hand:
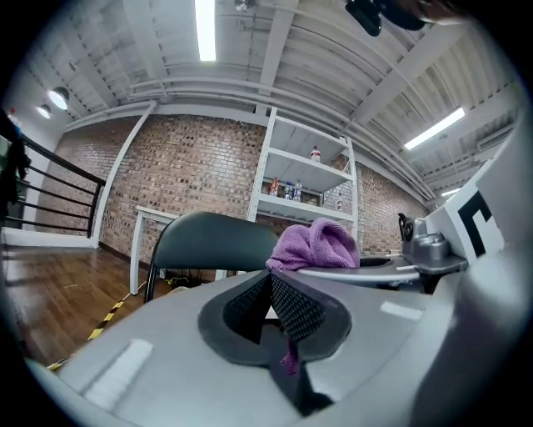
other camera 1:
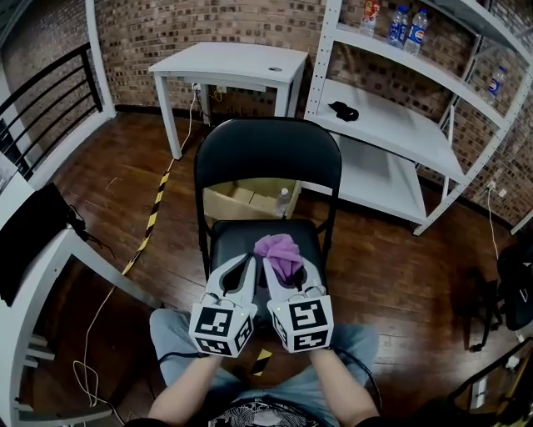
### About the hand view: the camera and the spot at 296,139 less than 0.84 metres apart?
No.

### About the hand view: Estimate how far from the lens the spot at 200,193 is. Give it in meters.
1.42

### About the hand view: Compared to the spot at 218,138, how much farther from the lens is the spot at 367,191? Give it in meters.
0.44

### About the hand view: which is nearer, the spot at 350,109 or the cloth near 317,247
cloth near 317,247

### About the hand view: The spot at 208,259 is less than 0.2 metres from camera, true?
No.

